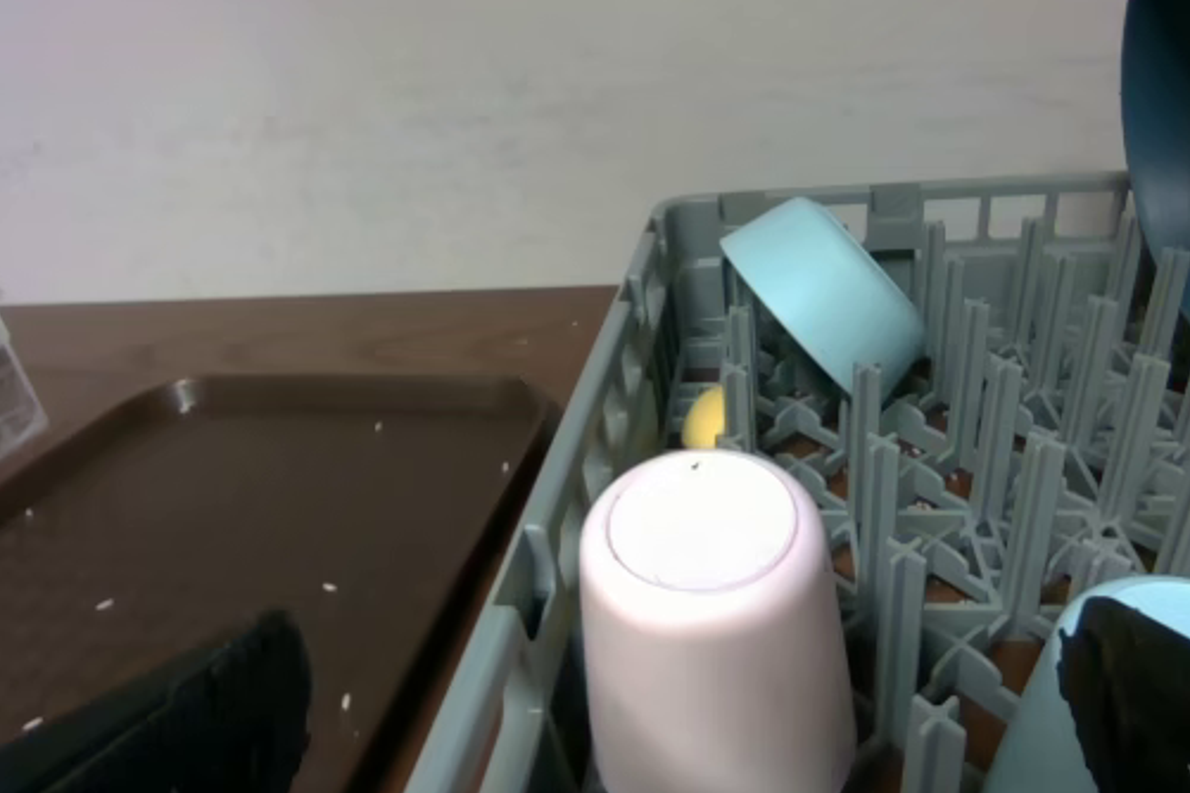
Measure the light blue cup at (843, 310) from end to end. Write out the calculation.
Actual span ≈ 10.2 cm
Opposite edges: (760, 217), (903, 377)
Span in the image = √((903 - 760)² + (377 - 217)²) = 215 px
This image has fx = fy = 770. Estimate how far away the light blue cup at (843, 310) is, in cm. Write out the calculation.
Distance = focal length · actual span / span in the image = 770 · 10.2 / 215 = 36.5 cm
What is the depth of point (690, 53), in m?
0.54
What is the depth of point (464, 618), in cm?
33.3
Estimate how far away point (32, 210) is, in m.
0.68
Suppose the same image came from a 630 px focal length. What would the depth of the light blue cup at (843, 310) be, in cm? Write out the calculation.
Distance = focal length · actual span / span in the image = 630 · 10.2 / 215 = 29.9 cm
